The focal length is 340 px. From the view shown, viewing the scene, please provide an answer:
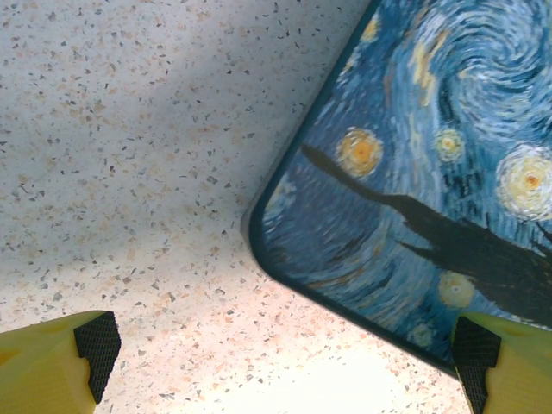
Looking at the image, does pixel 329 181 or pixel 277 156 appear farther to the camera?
pixel 277 156

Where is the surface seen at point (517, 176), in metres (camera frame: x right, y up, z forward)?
(0.076, 0.010, 0.105)

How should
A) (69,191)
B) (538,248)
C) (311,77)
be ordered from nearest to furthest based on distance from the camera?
1. (538,248)
2. (69,191)
3. (311,77)

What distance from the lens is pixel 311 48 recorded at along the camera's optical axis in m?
0.169

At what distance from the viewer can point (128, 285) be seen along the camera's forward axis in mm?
149

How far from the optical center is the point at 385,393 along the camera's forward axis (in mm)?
166

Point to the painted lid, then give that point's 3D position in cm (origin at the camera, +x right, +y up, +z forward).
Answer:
(432, 172), at (4.9, 1.0, 10.4)

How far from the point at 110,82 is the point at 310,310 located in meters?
0.142

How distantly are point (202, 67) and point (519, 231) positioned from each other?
145mm

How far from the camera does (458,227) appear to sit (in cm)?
10.3

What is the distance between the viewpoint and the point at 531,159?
10.4cm

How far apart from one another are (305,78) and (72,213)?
126 mm

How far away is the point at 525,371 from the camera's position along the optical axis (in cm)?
6.6

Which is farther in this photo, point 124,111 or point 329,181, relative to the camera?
point 124,111

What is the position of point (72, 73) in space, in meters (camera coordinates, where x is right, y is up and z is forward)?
(-0.092, 0.060, 0.150)

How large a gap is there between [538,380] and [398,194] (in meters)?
0.056

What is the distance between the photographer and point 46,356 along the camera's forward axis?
0.221 feet

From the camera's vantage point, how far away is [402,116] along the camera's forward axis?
0.106 m
